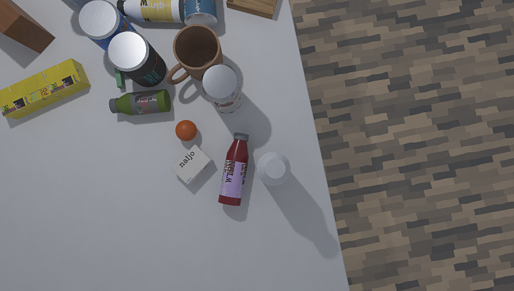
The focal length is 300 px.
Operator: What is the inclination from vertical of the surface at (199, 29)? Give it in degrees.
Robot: 1°
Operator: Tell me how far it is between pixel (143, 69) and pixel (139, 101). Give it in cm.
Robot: 7.2 centimetres
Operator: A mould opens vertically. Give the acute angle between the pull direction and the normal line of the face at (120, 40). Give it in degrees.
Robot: 0°
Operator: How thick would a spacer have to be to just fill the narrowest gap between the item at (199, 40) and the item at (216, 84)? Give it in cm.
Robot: 1.1 centimetres
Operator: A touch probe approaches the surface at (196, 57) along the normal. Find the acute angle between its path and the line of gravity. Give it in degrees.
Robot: 0°
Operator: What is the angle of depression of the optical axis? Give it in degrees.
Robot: 85°
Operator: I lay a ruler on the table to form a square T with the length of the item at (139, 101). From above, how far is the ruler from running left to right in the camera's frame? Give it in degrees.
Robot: 83°
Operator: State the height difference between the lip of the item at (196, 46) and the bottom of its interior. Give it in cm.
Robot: 8.9 centimetres
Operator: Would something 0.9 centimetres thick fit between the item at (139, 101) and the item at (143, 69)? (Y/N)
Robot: Y
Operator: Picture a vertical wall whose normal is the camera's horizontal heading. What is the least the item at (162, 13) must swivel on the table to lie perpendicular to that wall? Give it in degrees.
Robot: 89°
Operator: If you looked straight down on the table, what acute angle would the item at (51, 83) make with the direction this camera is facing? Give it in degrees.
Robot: 64°
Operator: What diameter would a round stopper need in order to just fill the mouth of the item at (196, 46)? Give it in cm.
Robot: 7.7 centimetres
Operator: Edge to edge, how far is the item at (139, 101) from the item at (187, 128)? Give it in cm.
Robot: 3.1 centimetres
